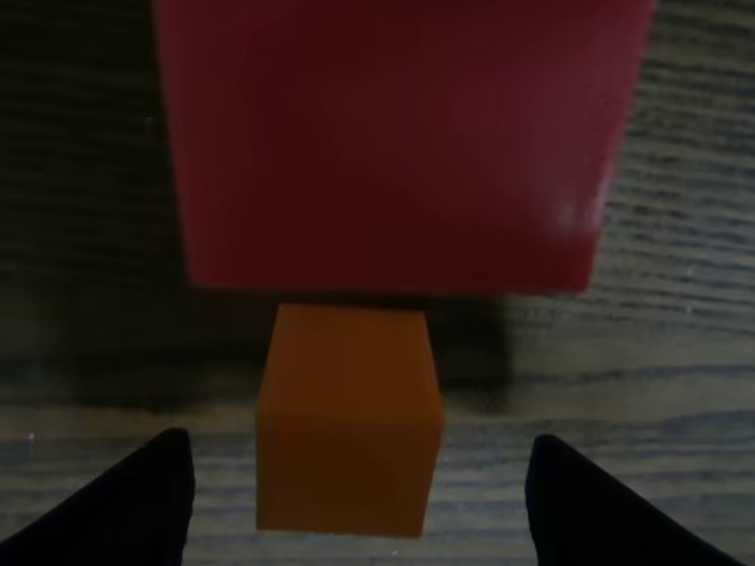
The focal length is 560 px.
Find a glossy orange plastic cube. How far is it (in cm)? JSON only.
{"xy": [351, 413], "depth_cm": 7.3}
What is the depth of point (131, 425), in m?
0.11
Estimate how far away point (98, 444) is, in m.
0.11
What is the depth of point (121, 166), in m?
0.09
